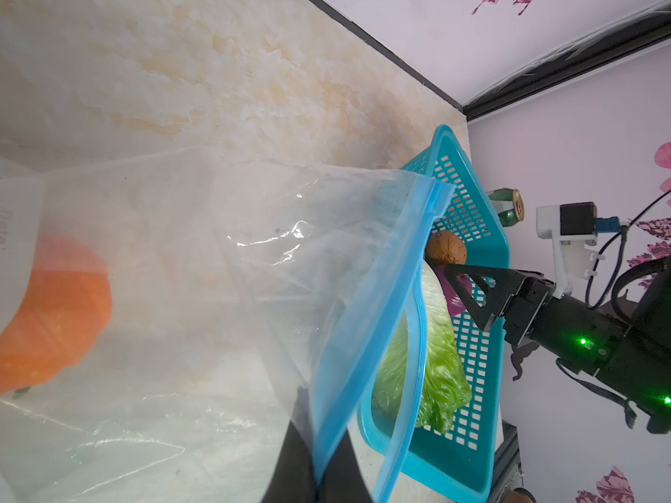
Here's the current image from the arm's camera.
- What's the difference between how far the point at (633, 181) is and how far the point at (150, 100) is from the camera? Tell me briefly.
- Just about 35.7 cm.
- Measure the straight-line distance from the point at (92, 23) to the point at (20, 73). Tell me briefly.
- 6.5 cm or so.
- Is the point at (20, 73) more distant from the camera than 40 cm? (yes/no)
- no
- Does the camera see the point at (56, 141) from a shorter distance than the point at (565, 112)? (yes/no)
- yes
